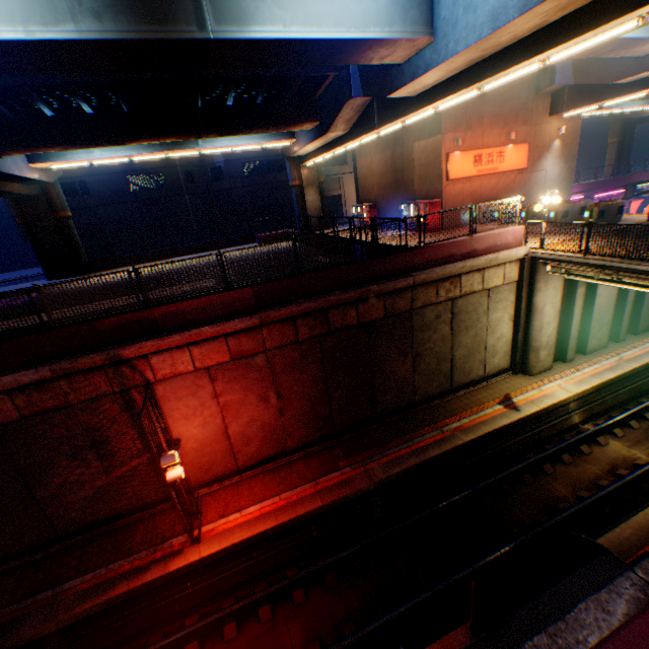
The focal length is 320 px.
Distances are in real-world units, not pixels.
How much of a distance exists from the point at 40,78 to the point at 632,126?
63118mm

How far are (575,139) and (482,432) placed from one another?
953 inches

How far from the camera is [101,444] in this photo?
10.5 meters

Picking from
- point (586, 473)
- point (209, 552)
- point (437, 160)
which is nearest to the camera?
point (209, 552)

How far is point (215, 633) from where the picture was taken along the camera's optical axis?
9.09m

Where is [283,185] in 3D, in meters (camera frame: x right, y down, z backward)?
(-5.18, -17.59, -40.94)

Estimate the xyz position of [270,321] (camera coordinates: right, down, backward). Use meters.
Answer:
(-1.84, -0.09, -11.02)

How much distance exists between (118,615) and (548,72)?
3340 cm

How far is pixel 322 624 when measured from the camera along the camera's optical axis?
8.94 meters

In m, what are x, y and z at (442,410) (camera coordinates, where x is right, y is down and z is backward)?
(5.31, 3.85, -14.59)

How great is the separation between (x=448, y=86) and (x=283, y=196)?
31969 millimetres

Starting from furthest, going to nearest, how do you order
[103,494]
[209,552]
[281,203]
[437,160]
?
[281,203]
[437,160]
[103,494]
[209,552]

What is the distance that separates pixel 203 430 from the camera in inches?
456

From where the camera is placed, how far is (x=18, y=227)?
109 ft

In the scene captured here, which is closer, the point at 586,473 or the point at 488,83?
the point at 488,83

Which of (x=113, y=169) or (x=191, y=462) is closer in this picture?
(x=191, y=462)

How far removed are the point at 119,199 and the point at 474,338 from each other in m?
38.5

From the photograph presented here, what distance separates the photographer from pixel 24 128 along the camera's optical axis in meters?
16.0

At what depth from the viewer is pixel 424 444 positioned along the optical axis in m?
12.9

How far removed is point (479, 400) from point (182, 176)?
3795 centimetres

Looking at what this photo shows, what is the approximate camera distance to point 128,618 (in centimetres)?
935

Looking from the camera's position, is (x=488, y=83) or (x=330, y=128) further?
(x=330, y=128)

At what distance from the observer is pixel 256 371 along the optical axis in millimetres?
11602
